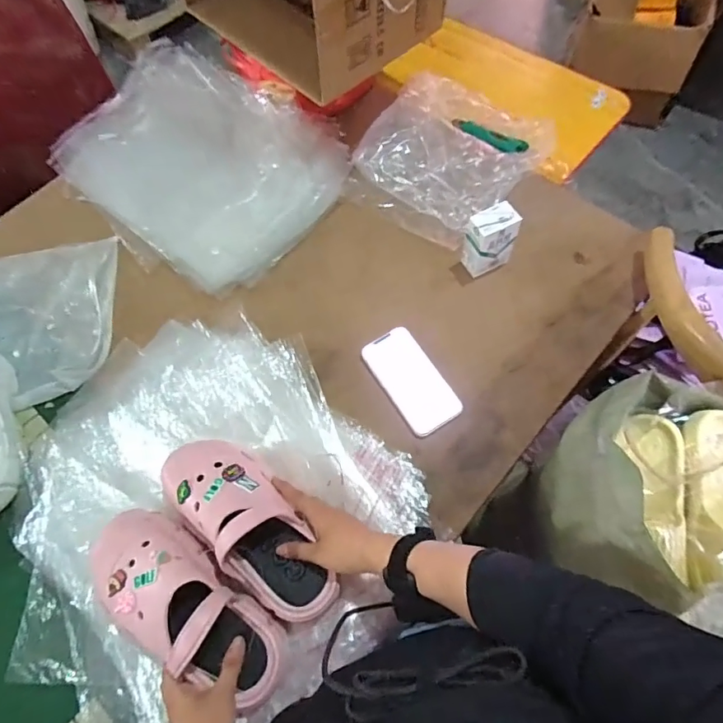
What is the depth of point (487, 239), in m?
0.707
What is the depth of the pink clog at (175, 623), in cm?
49.5
